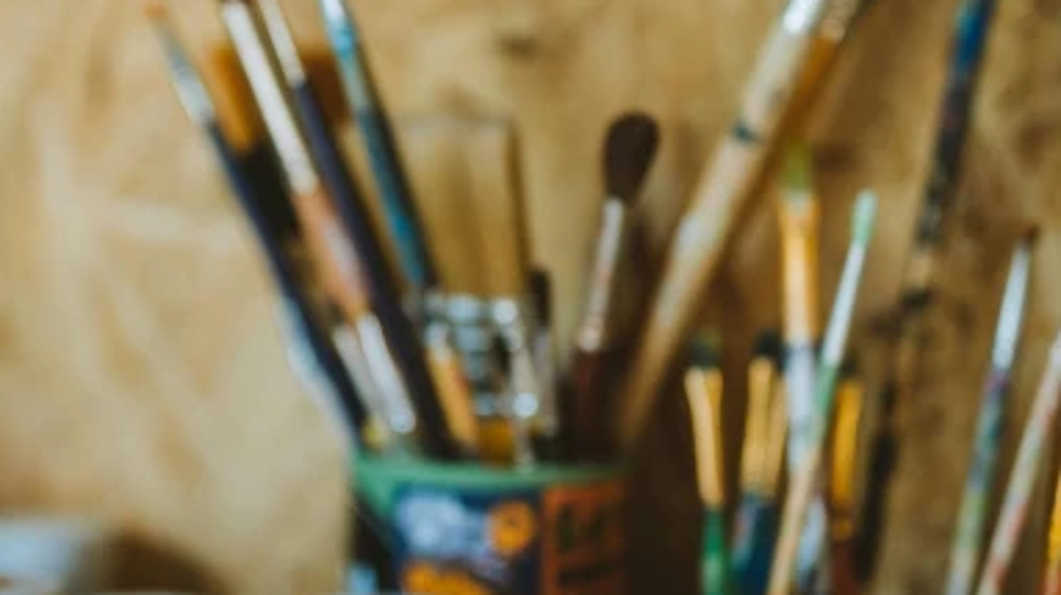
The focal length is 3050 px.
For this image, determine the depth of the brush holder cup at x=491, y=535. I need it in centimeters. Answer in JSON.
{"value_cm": 74.6}
